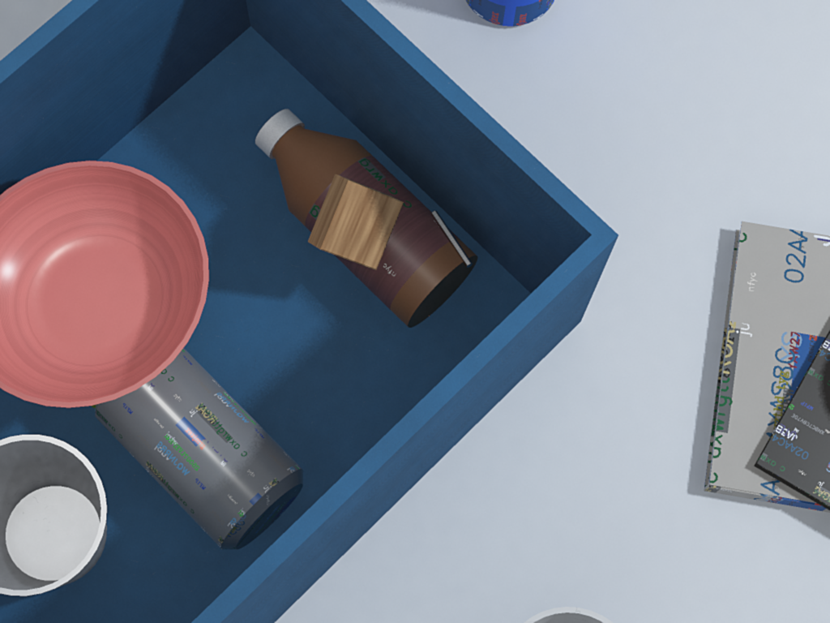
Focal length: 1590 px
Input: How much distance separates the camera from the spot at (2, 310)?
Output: 919 millimetres
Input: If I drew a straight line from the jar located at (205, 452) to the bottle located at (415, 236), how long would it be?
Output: 177 millimetres
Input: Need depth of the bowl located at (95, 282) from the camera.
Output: 929 millimetres
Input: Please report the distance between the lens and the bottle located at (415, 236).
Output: 944 millimetres
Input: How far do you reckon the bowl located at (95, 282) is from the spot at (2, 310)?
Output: 55 millimetres
